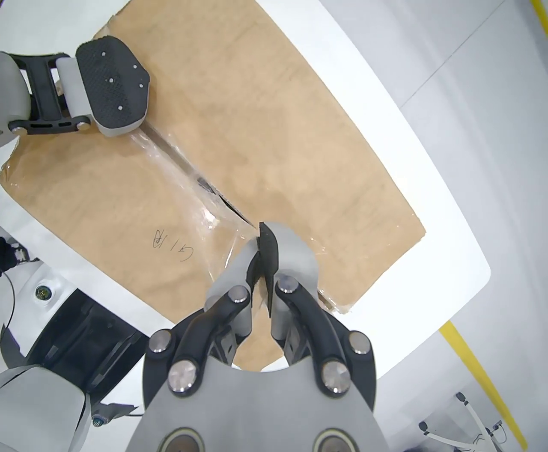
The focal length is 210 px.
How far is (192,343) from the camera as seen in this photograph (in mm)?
67

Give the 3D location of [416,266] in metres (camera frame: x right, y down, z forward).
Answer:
(0.296, 0.069, 0.403)

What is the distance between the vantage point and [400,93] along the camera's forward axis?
858 millimetres

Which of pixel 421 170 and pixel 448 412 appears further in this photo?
pixel 448 412

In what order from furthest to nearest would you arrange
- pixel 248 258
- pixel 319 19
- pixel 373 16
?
pixel 373 16 > pixel 319 19 > pixel 248 258

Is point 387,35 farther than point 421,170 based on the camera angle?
Yes

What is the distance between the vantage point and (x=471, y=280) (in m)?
0.426

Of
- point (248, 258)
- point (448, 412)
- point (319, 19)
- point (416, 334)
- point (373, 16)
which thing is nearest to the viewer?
point (248, 258)

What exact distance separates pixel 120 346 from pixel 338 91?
2.948 feet

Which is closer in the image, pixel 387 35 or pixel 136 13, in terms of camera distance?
pixel 136 13

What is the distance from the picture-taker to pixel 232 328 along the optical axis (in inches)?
3.24

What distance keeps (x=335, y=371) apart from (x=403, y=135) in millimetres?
401

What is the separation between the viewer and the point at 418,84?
0.857 m

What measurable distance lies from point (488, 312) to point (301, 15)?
1.816 m

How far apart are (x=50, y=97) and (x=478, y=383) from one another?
7.680 ft

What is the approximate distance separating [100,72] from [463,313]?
5.785 ft

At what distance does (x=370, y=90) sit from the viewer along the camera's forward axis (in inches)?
12.37

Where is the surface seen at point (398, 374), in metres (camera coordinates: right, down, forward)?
(0.792, 0.852, 1.220)

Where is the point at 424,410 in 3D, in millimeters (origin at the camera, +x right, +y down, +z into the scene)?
(1061, 1188, 1321)

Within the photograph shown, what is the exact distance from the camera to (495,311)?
47.78 inches

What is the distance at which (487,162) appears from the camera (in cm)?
97.7

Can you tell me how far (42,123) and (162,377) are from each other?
0.571ft

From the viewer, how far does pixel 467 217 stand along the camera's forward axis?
104.0 cm
